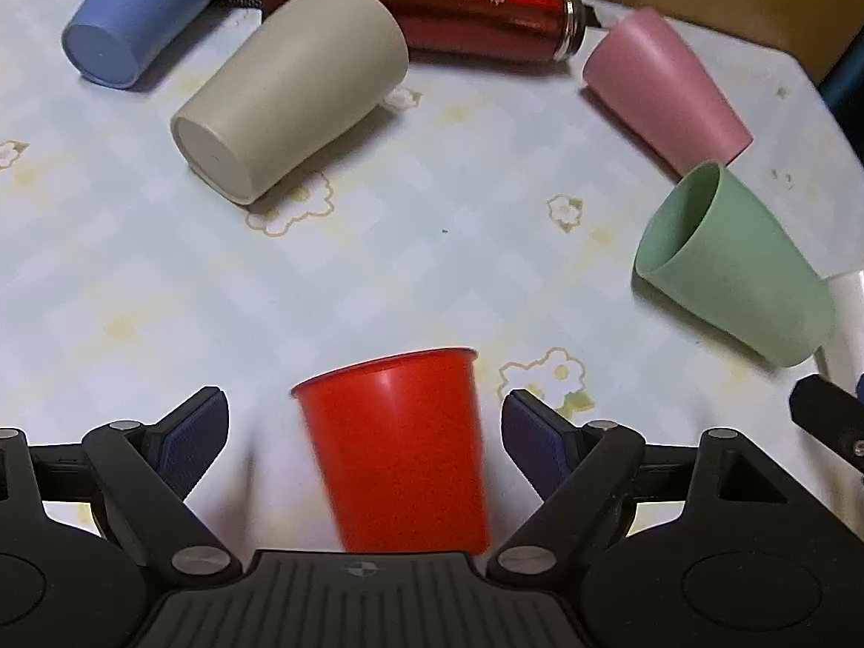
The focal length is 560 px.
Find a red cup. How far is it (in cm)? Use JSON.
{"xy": [393, 426], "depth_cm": 14.4}
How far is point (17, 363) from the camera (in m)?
0.192
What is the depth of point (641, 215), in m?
0.285
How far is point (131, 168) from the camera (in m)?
0.251
